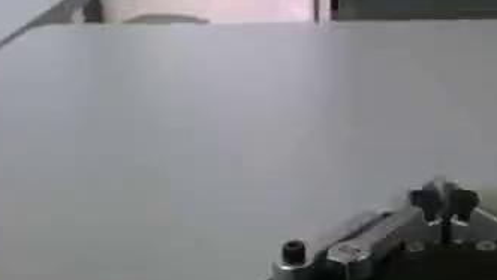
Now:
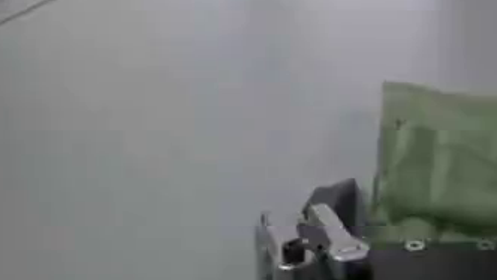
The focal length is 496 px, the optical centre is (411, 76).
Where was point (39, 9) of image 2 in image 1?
out of view
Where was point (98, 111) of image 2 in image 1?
out of view
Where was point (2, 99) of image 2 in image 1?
out of view
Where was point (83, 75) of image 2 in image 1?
out of view
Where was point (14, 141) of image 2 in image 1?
out of view
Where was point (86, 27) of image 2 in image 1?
out of view
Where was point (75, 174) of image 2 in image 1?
out of view
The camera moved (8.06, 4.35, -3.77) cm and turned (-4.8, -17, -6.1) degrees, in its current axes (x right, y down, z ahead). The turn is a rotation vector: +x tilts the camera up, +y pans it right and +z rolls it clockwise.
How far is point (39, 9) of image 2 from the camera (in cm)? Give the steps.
Same point in image 1: out of view, so can't triangulate
Depth ≈ 41.7 cm
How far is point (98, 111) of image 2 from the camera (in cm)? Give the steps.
Same point in image 1: out of view, so can't triangulate
Depth ≈ 28.4 cm
